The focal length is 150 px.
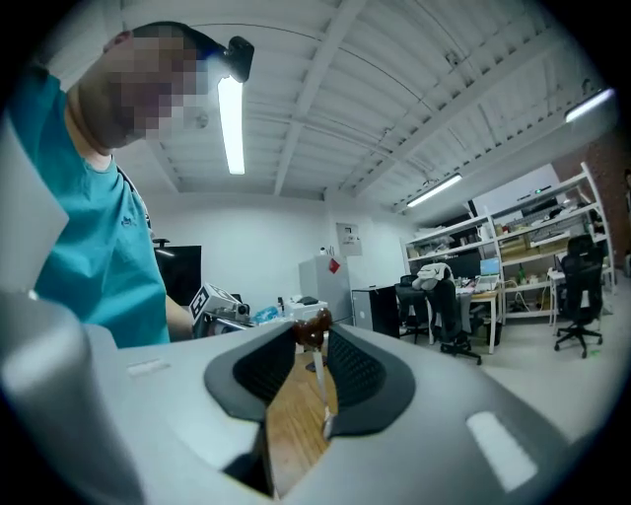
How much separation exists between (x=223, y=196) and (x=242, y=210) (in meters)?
0.511

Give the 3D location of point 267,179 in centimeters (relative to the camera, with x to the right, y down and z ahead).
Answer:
(-84.0, -122.5, 259.2)

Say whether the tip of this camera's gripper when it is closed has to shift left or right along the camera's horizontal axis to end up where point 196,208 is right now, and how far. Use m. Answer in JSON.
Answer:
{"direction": "left", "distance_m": 2.196}

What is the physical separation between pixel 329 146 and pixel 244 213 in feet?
6.272

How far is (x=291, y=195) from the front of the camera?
3005 mm

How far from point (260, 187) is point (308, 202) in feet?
3.331

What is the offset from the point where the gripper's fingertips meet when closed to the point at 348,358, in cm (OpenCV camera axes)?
(2.8, 1.4, -3.3)

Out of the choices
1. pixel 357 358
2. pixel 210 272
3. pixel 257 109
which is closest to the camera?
pixel 357 358

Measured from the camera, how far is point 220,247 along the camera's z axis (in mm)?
2341

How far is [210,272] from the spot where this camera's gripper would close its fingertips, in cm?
271.4

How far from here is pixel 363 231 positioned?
10.416 ft

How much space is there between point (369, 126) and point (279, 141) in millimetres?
1331

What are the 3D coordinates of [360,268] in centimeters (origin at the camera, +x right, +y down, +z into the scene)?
(95.9, 48.7, 289.8)

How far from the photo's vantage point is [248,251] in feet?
8.105

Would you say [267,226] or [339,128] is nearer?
[339,128]

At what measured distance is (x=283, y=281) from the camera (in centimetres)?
248.7

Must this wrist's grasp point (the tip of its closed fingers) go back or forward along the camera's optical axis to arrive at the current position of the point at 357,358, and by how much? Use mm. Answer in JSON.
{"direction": "back", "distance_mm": 41}

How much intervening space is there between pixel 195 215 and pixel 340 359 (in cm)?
321.3

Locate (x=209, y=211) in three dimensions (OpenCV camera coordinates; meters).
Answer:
(-1.937, -0.620, 2.444)

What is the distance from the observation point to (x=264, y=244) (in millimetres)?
2583

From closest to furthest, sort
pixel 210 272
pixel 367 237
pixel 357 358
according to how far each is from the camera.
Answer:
pixel 357 358 < pixel 210 272 < pixel 367 237

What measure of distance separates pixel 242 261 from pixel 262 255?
368mm

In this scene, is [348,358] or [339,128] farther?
[339,128]

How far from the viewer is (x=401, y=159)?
6.725 feet

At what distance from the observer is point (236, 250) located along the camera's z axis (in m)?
2.411

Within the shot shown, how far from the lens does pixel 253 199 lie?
2.772 meters

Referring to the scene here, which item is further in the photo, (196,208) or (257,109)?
(196,208)
